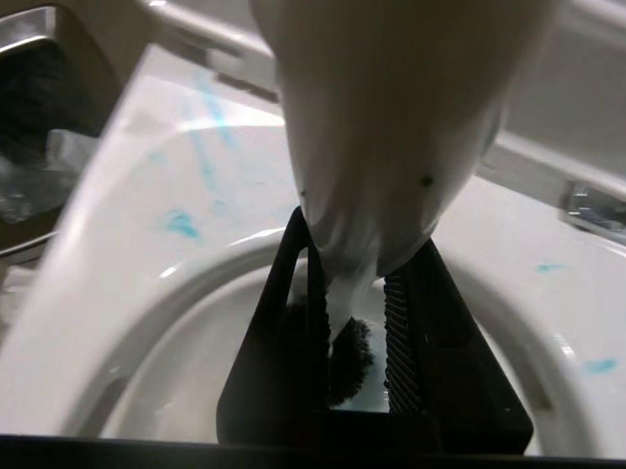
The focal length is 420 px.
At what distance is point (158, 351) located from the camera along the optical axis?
28.0 cm

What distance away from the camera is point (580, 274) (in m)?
0.235

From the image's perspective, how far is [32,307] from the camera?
8.78 inches

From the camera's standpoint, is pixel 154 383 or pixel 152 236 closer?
pixel 152 236

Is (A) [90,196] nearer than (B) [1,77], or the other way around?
(A) [90,196]

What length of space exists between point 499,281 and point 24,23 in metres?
0.480

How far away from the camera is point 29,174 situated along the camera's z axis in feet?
1.392

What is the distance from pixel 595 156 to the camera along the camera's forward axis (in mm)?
194

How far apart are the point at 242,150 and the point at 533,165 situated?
0.157 metres

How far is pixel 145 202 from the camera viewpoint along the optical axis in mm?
238

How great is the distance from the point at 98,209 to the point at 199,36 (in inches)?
4.33

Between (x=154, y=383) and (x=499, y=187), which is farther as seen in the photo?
(x=154, y=383)

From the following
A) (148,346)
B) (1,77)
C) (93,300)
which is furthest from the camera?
(1,77)

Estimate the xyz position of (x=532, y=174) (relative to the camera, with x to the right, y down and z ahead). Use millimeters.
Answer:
(116, -32, 225)

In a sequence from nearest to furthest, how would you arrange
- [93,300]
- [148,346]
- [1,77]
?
[93,300], [148,346], [1,77]

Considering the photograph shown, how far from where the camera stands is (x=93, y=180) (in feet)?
0.787

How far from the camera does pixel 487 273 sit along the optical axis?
9.23 inches

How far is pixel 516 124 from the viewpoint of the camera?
0.195 m

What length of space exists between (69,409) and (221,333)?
0.117 metres

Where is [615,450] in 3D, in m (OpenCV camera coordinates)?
(0.156, 0.112, 0.218)

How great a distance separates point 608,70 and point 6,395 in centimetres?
30.5

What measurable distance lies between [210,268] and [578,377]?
0.207m

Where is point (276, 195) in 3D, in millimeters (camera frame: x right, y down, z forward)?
(-21, -22, 241)
